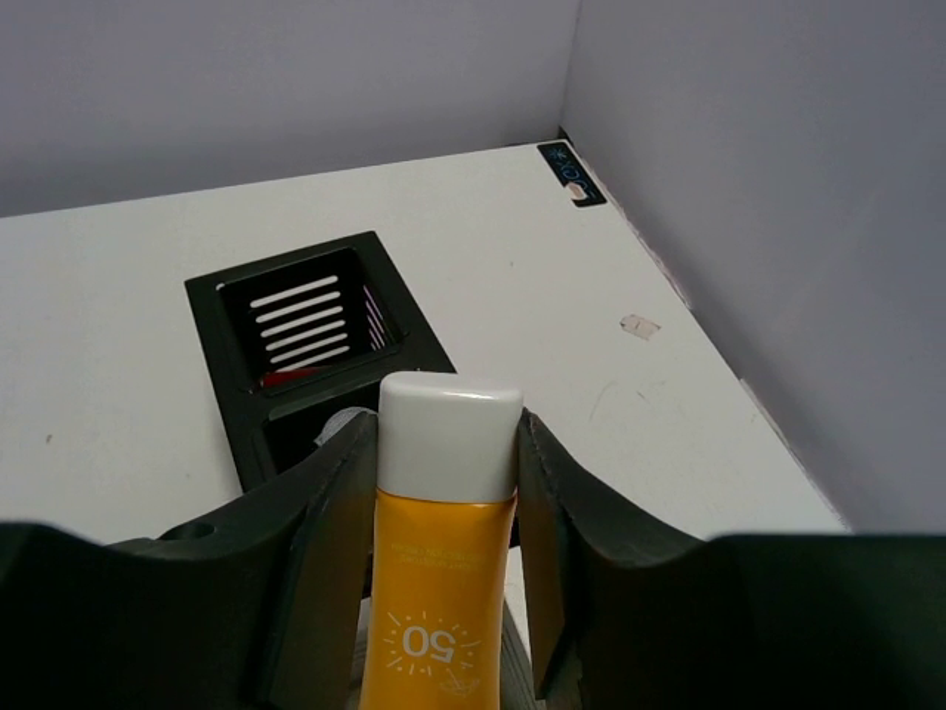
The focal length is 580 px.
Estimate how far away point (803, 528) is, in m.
0.378
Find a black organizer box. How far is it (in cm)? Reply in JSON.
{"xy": [303, 329], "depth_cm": 35.4}
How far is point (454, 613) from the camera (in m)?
0.130
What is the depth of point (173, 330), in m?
0.446
